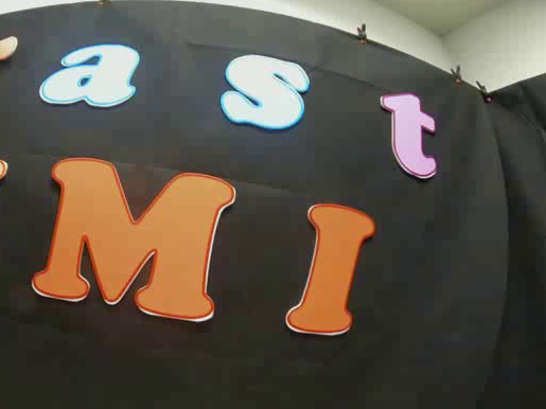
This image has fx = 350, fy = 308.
**How far does the camera sit from the point at 312,162 (m)? Answer in a sentence.**
The point at 312,162 has a depth from the camera of 0.736 metres.

**How far does the camera sit from the point at 6,209 (m)? Answer in a sentence.**
The point at 6,209 has a depth from the camera of 0.512 metres.

**How far does the camera sit from the point at 209,199 (m)? Answer in a sentence.**
The point at 209,199 has a depth from the camera of 0.634 metres.

**How far does the camera sit from the point at 46,288 (m)? Answer in a sentence.**
The point at 46,288 has a depth from the camera of 0.493 metres.

**How far does the camera sit from the point at 235,37 (m)? Answer in a sentence.**
The point at 235,37 has a depth from the camera of 0.799 metres.

